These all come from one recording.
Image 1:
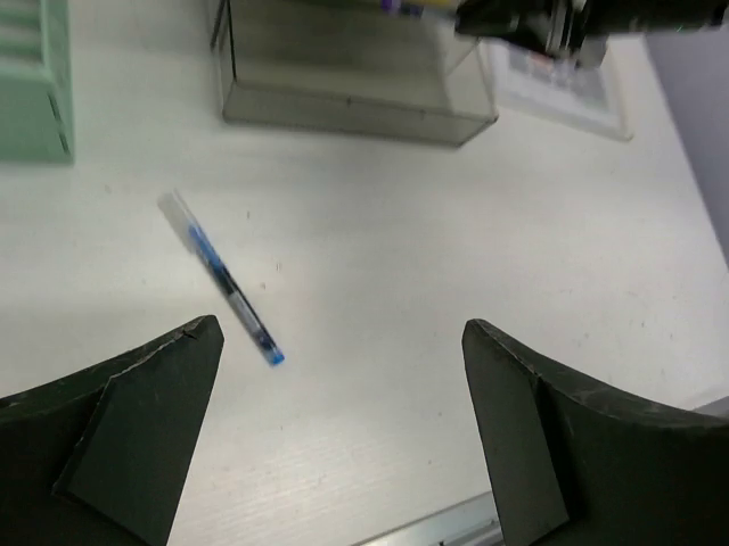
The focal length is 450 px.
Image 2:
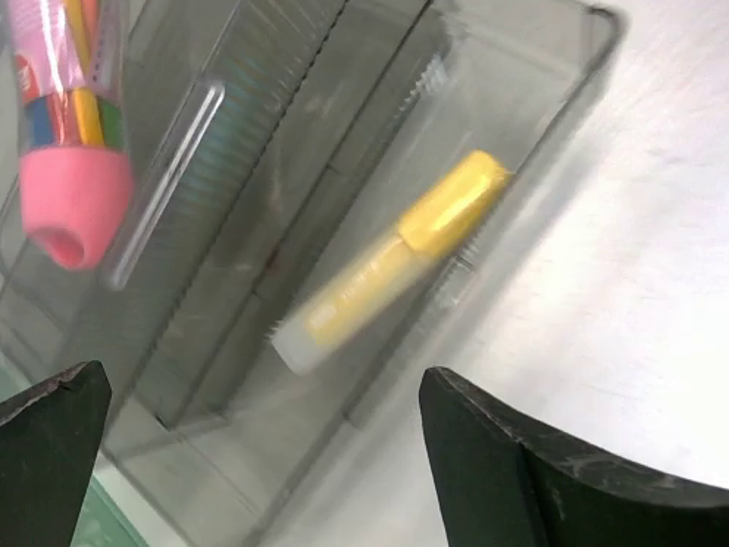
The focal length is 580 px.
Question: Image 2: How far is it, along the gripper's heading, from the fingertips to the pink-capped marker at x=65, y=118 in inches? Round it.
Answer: 4 inches

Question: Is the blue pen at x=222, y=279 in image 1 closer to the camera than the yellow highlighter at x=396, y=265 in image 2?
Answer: no

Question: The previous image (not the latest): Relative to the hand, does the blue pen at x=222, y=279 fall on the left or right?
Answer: left

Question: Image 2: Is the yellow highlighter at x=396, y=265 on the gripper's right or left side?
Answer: right

